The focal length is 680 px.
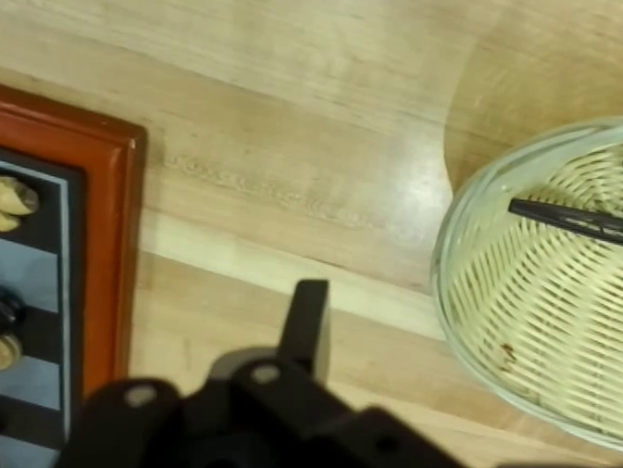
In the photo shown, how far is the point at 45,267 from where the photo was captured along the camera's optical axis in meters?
0.347

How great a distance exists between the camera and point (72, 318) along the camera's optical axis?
0.364 m

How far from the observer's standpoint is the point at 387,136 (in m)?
0.291

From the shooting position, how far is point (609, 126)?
0.229 meters

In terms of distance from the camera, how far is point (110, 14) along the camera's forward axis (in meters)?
0.288

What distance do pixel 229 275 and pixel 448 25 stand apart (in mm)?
167

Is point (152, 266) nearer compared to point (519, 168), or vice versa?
point (519, 168)

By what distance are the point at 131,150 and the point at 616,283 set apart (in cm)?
23.1

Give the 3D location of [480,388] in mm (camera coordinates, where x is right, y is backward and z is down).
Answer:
(92, -362, 84)

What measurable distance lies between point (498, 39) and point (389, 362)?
18.3cm

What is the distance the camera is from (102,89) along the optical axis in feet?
1.011

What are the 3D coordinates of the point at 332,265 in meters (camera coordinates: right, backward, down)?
(0.011, -0.336, 0.016)

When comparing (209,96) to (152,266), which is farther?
(152,266)

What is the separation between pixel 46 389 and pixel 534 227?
0.924 ft

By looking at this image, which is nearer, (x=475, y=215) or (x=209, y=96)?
(x=475, y=215)

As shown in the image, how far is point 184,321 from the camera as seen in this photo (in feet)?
1.234

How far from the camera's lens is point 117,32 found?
292mm
